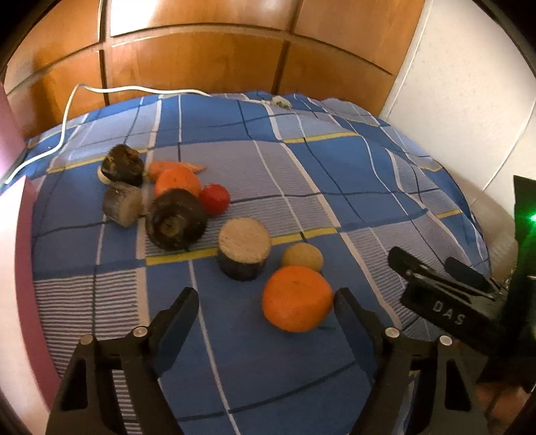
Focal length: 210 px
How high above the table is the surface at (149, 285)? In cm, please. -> It's 0.0 cm up.
